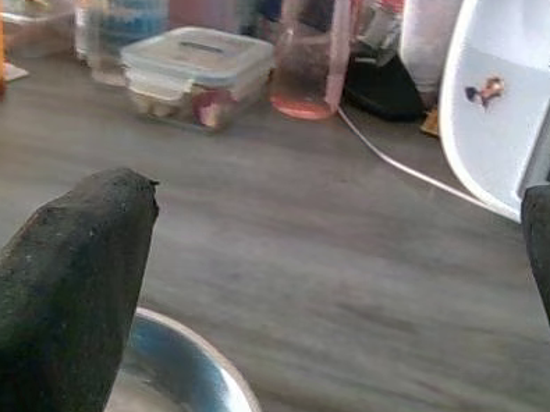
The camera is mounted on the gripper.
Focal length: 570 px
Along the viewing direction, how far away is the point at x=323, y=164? 46.3cm
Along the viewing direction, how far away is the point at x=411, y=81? 57.4cm
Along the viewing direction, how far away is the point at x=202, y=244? 34.4cm
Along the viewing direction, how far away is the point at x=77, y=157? 41.8cm
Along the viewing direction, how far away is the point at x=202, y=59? 48.2cm
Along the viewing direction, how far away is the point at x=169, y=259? 32.5cm
